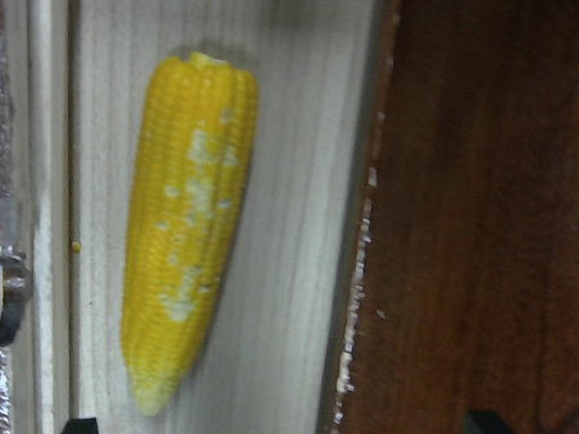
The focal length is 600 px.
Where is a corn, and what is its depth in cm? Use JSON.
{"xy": [194, 154], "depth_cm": 25.0}
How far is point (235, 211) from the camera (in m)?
0.272
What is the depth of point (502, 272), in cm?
24.9
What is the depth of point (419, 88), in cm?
22.2
